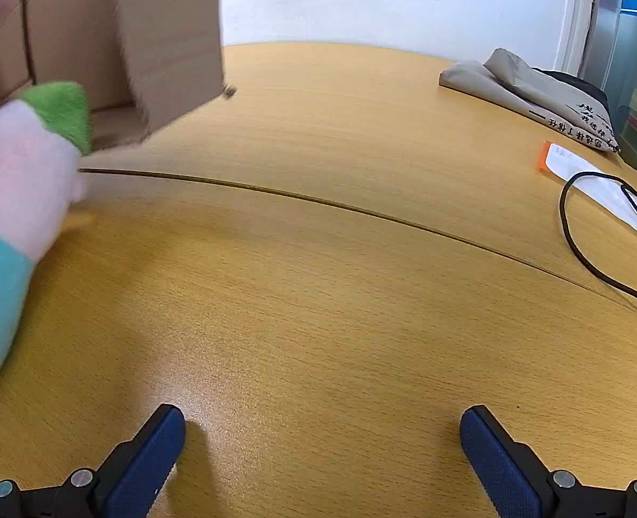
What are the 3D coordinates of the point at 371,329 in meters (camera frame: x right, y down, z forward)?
(0.022, 0.029, 0.133)

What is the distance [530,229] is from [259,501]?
0.212 metres

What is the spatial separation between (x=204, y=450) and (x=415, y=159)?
0.235 metres

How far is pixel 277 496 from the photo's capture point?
86 millimetres

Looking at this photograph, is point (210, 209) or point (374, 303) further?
point (210, 209)

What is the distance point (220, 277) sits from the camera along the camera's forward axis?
6.15 inches

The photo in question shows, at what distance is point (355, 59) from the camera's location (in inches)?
21.97

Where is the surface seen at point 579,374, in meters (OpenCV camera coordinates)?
(0.122, 0.048, 0.110)

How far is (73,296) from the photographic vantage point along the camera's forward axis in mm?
153

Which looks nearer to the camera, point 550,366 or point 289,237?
point 550,366

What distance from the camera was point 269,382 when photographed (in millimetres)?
117

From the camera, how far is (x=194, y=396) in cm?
11.3

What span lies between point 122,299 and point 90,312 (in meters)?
0.022

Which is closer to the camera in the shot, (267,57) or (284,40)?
(267,57)

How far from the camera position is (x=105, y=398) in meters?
0.110

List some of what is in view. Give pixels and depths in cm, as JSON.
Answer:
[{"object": "folded beige bag", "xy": [531, 92], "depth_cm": 37.4}]

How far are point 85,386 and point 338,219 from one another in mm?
158

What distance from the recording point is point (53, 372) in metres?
0.118
